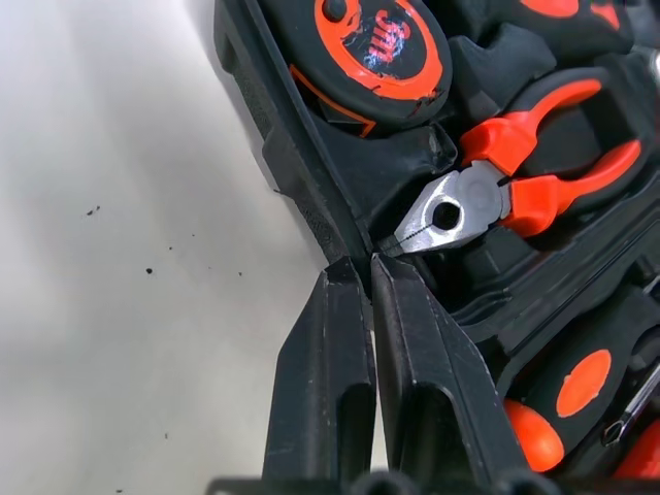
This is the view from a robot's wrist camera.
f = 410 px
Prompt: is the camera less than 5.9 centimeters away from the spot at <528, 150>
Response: Nope.

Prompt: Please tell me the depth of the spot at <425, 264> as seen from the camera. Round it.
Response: About 12 centimeters.

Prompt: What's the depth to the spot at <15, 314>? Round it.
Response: About 10 centimeters.

